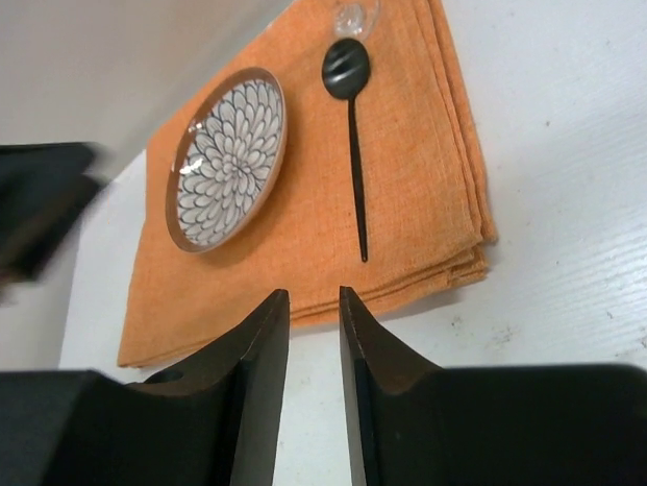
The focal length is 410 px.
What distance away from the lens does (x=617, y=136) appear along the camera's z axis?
0.733ft

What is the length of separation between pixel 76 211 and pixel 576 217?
0.299 meters

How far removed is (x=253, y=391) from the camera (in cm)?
8.6

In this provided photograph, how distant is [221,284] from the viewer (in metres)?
0.423

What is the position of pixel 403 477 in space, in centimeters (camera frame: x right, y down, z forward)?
(1.0, 2.9, 5.0)

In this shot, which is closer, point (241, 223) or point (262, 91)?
point (241, 223)

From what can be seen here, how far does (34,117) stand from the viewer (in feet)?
2.144

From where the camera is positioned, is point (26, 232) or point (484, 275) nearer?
point (26, 232)

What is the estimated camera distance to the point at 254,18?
53.8 cm

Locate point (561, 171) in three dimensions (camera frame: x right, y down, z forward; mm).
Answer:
(139, -42, 238)

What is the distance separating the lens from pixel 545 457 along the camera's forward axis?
29 millimetres

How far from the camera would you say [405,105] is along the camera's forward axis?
0.313 metres

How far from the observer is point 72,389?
1.31 inches

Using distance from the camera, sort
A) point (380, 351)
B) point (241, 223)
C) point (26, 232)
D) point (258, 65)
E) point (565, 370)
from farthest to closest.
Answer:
point (258, 65) → point (241, 223) → point (26, 232) → point (380, 351) → point (565, 370)

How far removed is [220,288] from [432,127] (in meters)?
0.261

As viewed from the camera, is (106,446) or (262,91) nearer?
(106,446)

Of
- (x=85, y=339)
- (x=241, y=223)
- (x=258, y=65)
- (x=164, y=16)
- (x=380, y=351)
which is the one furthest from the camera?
(x=85, y=339)

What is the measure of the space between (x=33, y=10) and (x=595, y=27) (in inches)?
23.43

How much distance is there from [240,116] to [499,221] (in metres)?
0.323

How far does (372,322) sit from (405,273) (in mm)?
157

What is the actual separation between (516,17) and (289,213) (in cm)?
23.2

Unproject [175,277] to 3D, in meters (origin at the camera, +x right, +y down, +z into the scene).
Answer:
(-0.174, 0.041, 0.486)

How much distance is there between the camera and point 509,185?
0.257 meters
